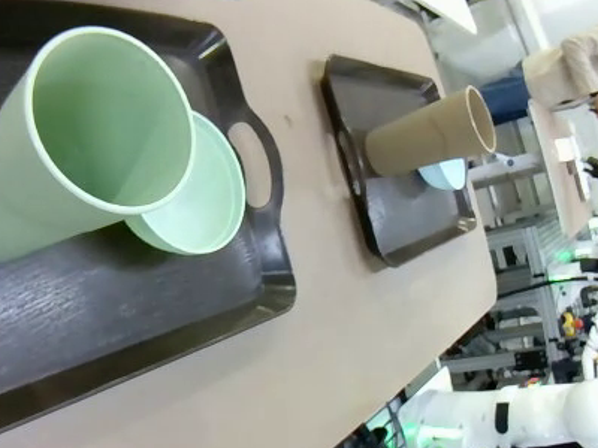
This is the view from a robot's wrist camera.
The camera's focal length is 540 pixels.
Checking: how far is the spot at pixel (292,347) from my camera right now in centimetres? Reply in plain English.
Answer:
The spot at pixel (292,347) sits about 52.8 centimetres away.
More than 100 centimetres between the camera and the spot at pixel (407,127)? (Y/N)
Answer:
N.
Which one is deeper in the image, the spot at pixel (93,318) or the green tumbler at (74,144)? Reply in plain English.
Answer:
The more distant is the spot at pixel (93,318).
